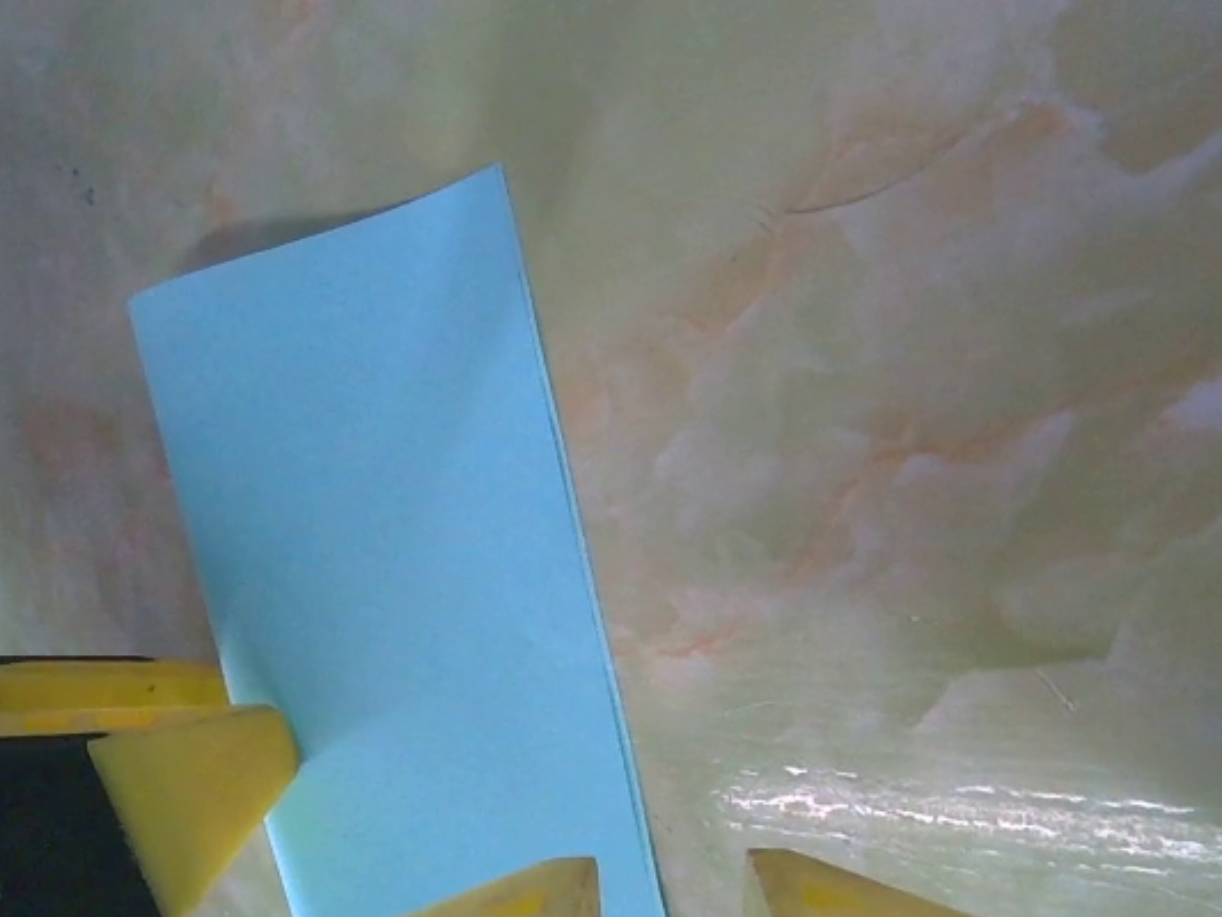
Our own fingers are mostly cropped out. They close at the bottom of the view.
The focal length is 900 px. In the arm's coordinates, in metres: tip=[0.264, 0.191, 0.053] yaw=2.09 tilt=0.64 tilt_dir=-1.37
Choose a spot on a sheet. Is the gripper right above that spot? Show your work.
Sheet: at (372, 615)
Going straight down, the gripper lands at: (840, 742)
Offset right in the picture ≈ -0.093 m
Offset up in the picture ≈ 0.006 m
Picture right, in the arm's axes = (cos(yaw), sin(yaw)) = (cos(2.09), sin(2.09)) = (-0.496, 0.868)
Picture up, in the arm's axes = (-sin(yaw), cos(yaw)) = (-0.868, -0.496)
Move = offset right × picture right + offset up × picture up = -0.093 × (-0.496, 0.868) + 0.006 × (-0.868, -0.496) = (0.041, -0.084) m
New position = tip + move = (0.264, 0.191) + (0.041, -0.084) = (0.305, 0.107) m
Length of the move = √(0.041² + (-0.084)²) = 0.093 m
Lined up (within 0.02 m)? 0.093 ≥ 0.02, so no
